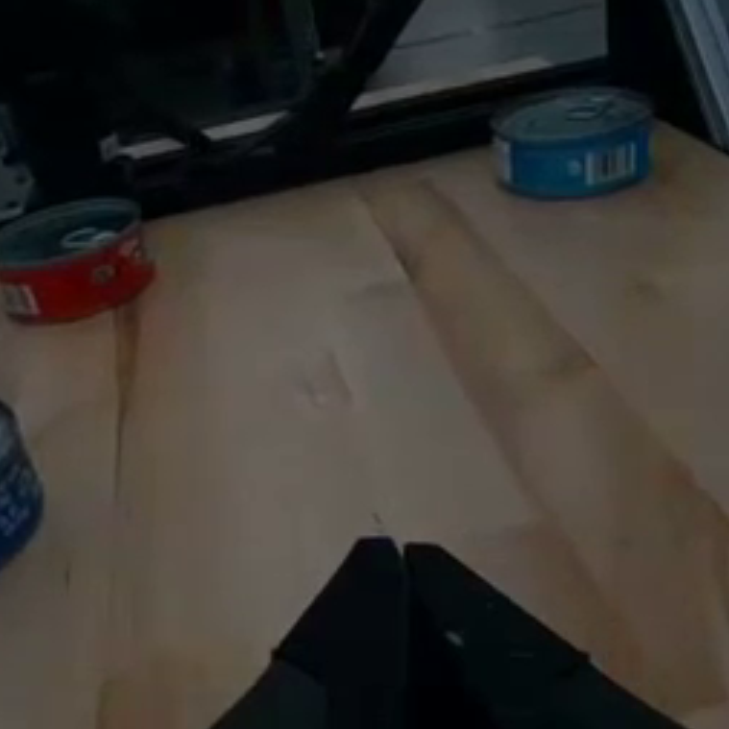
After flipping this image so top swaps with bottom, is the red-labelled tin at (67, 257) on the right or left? Left
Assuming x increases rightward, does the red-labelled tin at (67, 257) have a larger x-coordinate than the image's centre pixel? No
